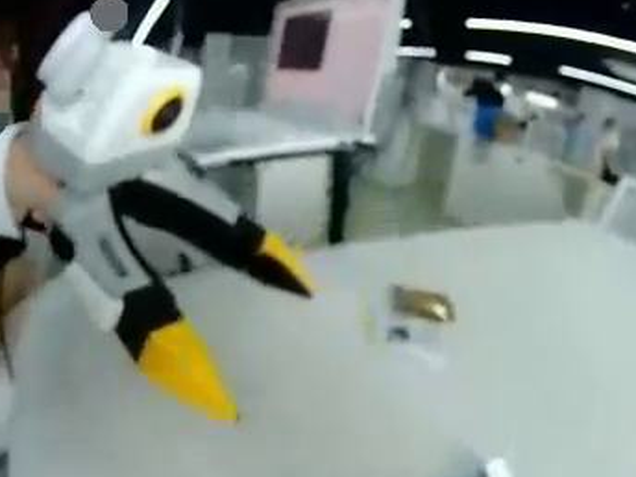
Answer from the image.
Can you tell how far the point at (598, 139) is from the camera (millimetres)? 2631
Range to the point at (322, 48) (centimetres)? 60.9
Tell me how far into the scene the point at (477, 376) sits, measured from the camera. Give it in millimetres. 289
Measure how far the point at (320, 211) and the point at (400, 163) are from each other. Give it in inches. 74.0
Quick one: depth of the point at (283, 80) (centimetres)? 71.3
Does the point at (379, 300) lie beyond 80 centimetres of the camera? nope
